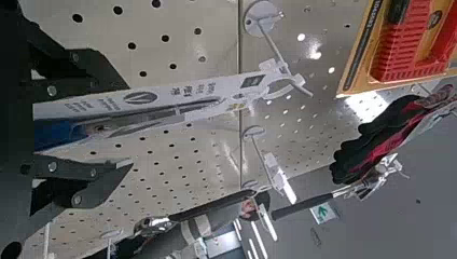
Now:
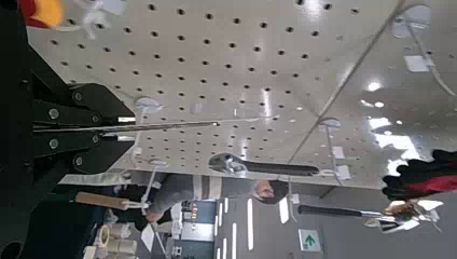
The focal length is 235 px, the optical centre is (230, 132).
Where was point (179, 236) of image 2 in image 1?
[206, 256]
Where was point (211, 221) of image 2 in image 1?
[231, 228]
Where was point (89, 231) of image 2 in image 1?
out of view
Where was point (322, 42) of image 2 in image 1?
[186, 71]
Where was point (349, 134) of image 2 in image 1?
[280, 131]
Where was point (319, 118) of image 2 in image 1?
[240, 132]
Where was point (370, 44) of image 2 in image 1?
[236, 53]
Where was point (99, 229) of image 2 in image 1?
out of view
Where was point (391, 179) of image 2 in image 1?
[334, 162]
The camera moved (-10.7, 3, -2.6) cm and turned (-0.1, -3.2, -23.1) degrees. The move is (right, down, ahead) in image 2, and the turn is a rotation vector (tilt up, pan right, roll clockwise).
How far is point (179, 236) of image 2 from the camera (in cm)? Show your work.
In image 1: (206, 256)
Lens distortion: small
Corrected for the turn = (206, 256) rotated by (0.1, 3.2, 23.1) degrees = (173, 238)
Shift in x = 173 - 179 = -6 px, too small to triangulate
Depth by eye ≈ 416.1 cm
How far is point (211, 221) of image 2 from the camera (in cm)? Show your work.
In image 1: (231, 228)
Lens distortion: small
Corrected for the turn = (231, 228) rotated by (0.1, 3.2, 23.1) degrees = (206, 223)
Shift in x = 206 - 211 = -5 px, too small to triangulate
Depth by eye ≈ 424.6 cm
